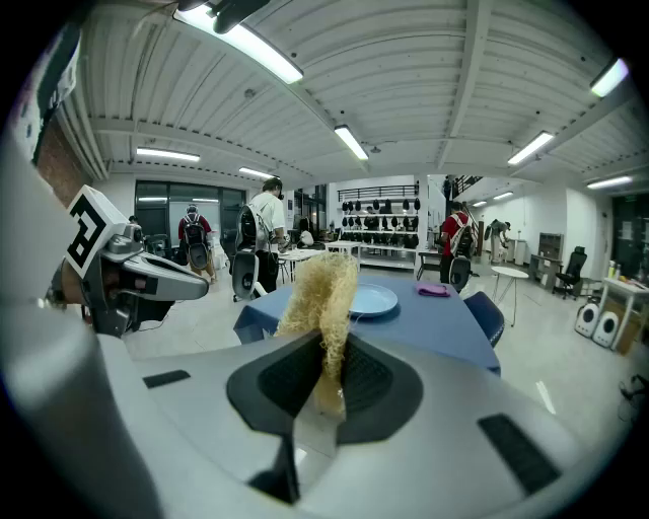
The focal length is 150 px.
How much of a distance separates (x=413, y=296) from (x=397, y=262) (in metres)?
3.44

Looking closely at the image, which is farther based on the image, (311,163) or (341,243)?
(311,163)

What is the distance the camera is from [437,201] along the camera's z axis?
4.49 metres

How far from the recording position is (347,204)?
386.0 cm

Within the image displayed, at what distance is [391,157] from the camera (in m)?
3.17

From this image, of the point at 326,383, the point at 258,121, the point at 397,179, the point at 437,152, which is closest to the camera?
the point at 326,383

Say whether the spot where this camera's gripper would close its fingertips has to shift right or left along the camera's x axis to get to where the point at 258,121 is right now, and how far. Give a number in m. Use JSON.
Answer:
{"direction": "left", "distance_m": 1.127}

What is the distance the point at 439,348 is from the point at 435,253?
2.68m

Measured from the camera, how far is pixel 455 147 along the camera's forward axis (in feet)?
7.03

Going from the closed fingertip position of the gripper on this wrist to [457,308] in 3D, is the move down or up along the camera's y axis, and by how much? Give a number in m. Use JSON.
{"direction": "down", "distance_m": 0.148}

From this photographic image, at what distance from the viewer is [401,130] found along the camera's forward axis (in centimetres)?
206.4

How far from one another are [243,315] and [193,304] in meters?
2.28

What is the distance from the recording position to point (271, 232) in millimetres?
1394

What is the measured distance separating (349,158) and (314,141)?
1124mm

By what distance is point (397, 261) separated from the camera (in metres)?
3.80

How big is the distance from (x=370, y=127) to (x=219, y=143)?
107.89 inches

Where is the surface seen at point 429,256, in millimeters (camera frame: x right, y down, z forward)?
(1823, 43, 2517)

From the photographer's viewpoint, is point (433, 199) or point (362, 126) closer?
point (362, 126)

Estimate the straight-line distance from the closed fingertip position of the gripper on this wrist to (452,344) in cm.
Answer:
41.7

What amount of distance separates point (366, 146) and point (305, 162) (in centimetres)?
168.3

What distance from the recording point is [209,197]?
3.98m

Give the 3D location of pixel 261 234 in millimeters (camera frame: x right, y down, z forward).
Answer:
(-626, -182, 1314)

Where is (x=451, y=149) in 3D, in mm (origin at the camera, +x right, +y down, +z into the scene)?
(2484, -2150, 2244)

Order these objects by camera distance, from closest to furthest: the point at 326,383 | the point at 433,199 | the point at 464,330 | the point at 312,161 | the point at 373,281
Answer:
1. the point at 326,383
2. the point at 464,330
3. the point at 373,281
4. the point at 312,161
5. the point at 433,199

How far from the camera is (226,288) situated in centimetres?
248.6

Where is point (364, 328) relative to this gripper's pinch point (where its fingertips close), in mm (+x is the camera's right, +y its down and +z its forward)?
(105, 159, 298)

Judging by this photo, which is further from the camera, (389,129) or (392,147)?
(392,147)
